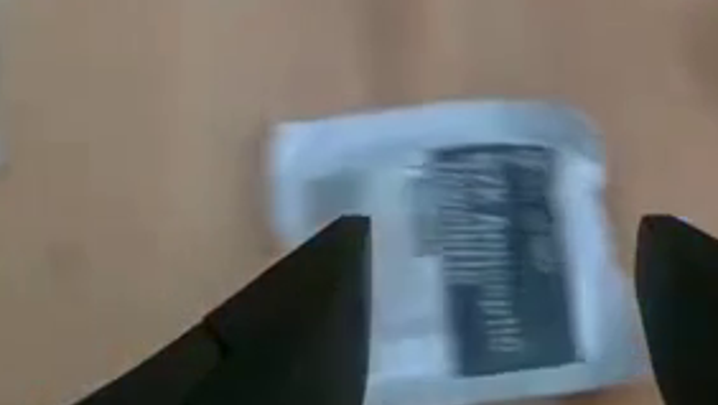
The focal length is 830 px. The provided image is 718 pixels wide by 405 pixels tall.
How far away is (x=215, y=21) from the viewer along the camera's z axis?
0.477 feet

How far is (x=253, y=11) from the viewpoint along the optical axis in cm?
14.5

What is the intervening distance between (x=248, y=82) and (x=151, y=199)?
0.99 inches

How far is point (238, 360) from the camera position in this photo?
0.070 metres

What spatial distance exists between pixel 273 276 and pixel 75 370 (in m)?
0.064

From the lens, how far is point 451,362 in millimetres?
131

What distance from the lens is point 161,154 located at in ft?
0.468

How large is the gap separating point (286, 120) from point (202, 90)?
0.016 meters

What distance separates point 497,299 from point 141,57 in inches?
2.90

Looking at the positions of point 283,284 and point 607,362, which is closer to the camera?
point 283,284

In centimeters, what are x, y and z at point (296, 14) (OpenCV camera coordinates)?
(-1.1, -3.3, 14.4)

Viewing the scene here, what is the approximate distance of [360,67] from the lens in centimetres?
14.1

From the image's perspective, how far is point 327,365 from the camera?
0.082 meters

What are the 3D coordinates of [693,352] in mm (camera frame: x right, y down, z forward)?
(36, 16, 87)

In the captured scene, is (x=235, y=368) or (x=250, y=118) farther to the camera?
(x=250, y=118)

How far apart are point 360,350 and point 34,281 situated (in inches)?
2.68

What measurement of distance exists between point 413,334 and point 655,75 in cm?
5.9

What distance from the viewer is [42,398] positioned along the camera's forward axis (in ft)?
0.453

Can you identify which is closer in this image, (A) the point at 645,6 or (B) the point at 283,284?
(B) the point at 283,284

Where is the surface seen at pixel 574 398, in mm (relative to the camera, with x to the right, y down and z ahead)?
(33, 30, 129)

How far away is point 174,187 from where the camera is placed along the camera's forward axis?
0.141m
